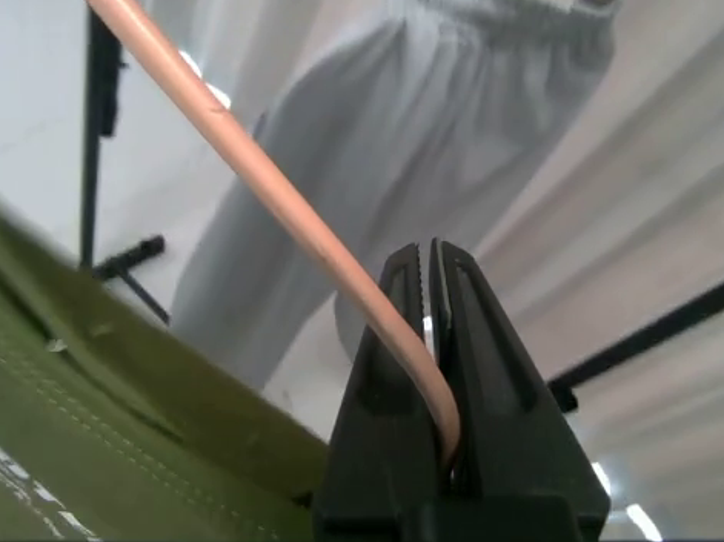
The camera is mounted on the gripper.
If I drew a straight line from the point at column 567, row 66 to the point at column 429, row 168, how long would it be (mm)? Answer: 146 millimetres.
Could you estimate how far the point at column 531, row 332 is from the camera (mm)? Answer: 1320 millimetres.
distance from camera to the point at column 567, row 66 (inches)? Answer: 15.9 inches.
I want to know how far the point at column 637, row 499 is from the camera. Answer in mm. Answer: 1405 millimetres.
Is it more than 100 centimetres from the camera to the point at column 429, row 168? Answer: No.
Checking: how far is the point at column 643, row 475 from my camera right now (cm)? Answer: 134.8 centimetres.
